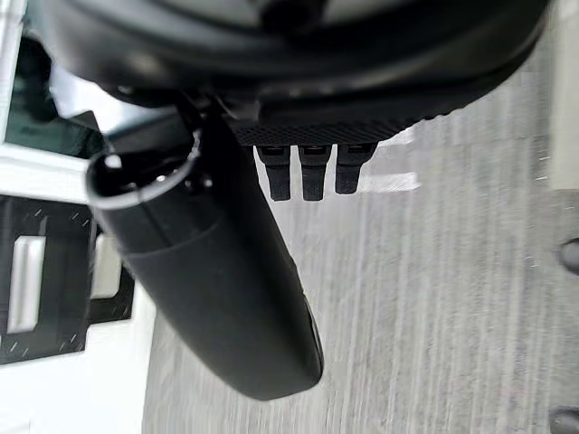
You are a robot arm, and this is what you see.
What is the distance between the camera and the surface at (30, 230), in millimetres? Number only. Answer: 830
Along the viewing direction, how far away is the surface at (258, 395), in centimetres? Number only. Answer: 7.4
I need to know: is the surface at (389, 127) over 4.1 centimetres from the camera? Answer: yes
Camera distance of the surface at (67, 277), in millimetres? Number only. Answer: 910
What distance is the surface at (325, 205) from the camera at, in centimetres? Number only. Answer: 78.5
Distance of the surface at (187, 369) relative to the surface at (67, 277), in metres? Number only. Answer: 0.606
